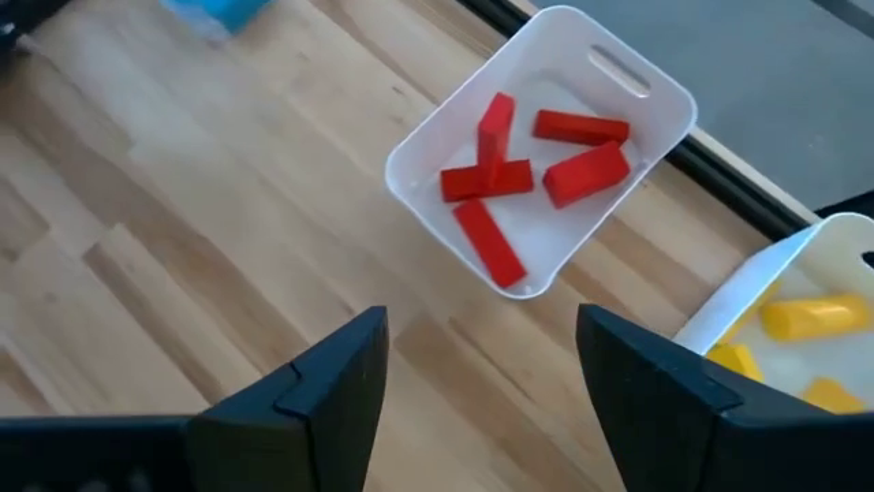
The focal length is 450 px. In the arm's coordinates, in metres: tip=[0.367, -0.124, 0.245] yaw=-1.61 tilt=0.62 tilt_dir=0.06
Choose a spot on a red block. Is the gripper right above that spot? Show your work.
Red block: at (471, 213)
Spot straight below the gripper: (481, 351)
Error right in the picture ~ -0.006 m
Error up in the picture ~ 0.110 m
Picture right, in the arm's axes = (cos(yaw), sin(yaw)) = (cos(-1.61), sin(-1.61)) = (-0.039, -0.999)
Picture up, in the arm's axes = (-sin(yaw), cos(yaw)) = (0.999, -0.039)
Move = error right * picture right + error up * picture up = -0.006 * (-0.039, -0.999) + 0.110 * (0.999, -0.039) = (0.110, 0.002) m
Target = tip + move = (0.367, -0.124) + (0.110, 0.002) = (0.477, -0.122) m
Length of the move = sqrt(0.110**2 + 0.002**2) = 0.110 m
Lined up (within 0.02 m)? 0.110 >= 0.02, so no
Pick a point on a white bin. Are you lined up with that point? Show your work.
White bin: at (551, 69)
Spot straight below the gripper: (481, 351)
Error right in the picture ~ 0.066 m
Error up in the picture ~ 0.245 m
Picture right, in the arm's axes = (cos(yaw), sin(yaw)) = (cos(-1.61), sin(-1.61)) = (-0.039, -0.999)
Picture up, in the arm's axes = (-sin(yaw), cos(yaw)) = (0.999, -0.039)
Move = error right * picture right + error up * picture up = 0.066 * (-0.039, -0.999) + 0.245 * (0.999, -0.039) = (0.242, -0.075) m
Target = tip + move = (0.367, -0.124) + (0.242, -0.075) = (0.609, -0.199) m
Length of the move = sqrt(0.242**2 + (-0.075)**2) = 0.253 m
Lined up (within 0.02 m)? 0.253 >= 0.02, so no
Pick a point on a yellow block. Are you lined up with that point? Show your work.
Yellow block: at (836, 315)
Spot straight below the gripper: (481, 351)
Error right in the picture ~ 0.266 m
Error up in the picture ~ 0.025 m
Picture right, in the arm's axes = (cos(yaw), sin(yaw)) = (cos(-1.61), sin(-1.61)) = (-0.039, -0.999)
Picture up, in the arm's axes = (-sin(yaw), cos(yaw)) = (0.999, -0.039)
Move = error right * picture right + error up * picture up = 0.266 * (-0.039, -0.999) + 0.025 * (0.999, -0.039) = (0.015, -0.267) m
Target = tip + move = (0.367, -0.124) + (0.015, -0.267) = (0.382, -0.391) m
Length of the move = sqrt(0.015**2 + (-0.267)**2) = 0.267 m
Lined up (within 0.02 m)? 0.267 >= 0.02, so no
